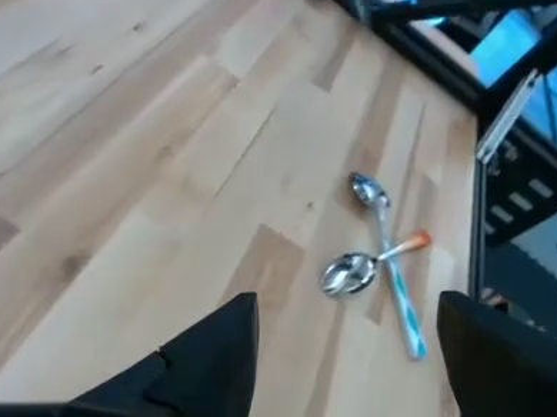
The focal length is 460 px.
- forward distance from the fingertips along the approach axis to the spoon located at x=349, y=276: 10.9in
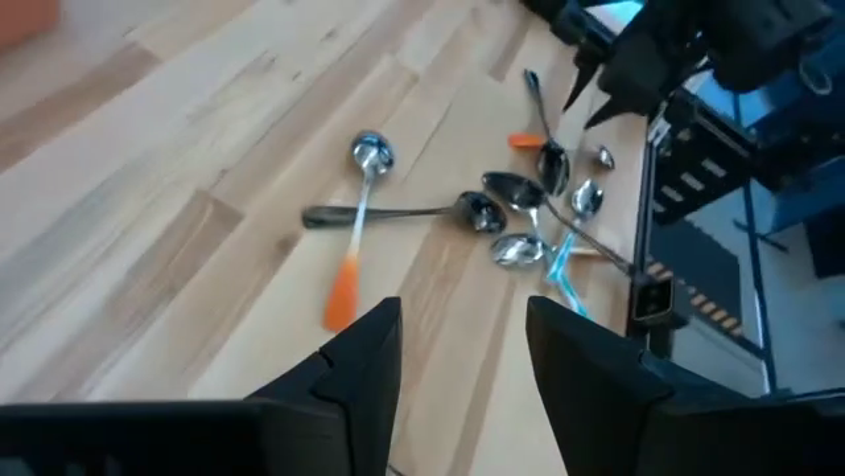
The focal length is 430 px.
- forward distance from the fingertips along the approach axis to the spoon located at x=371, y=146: 12.1in
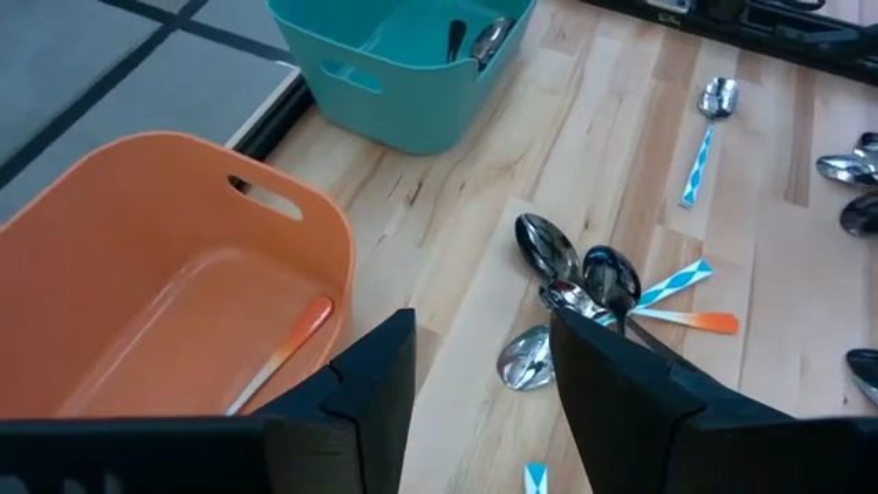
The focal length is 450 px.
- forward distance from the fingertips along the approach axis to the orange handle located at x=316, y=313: 8.3in
